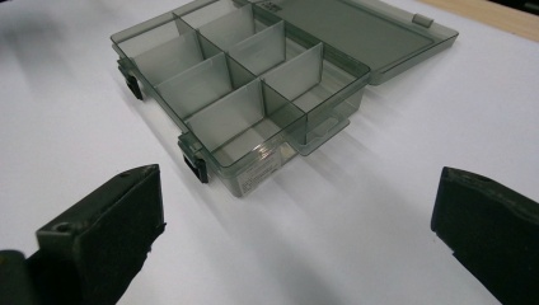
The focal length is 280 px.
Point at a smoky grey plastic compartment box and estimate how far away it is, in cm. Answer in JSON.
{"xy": [262, 81], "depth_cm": 19.9}
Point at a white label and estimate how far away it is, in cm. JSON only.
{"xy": [254, 174], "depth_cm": 18.2}
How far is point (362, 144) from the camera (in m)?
0.21
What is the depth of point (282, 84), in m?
0.22
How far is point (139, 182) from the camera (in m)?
0.07
